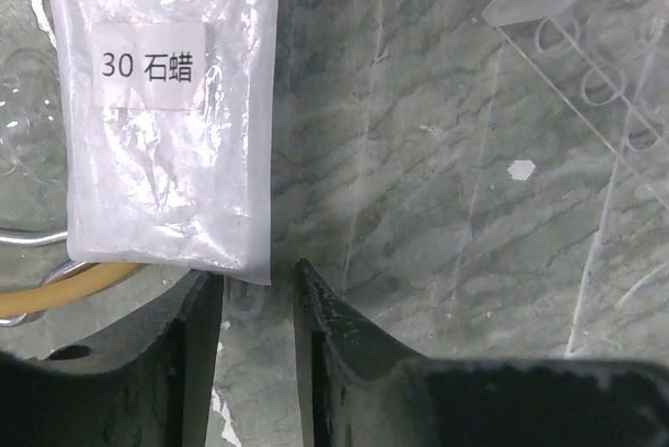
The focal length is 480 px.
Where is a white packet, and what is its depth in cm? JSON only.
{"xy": [166, 10], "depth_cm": 10.8}
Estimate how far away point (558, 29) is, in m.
0.127
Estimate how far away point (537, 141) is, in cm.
13.7
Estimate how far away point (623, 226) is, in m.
0.144
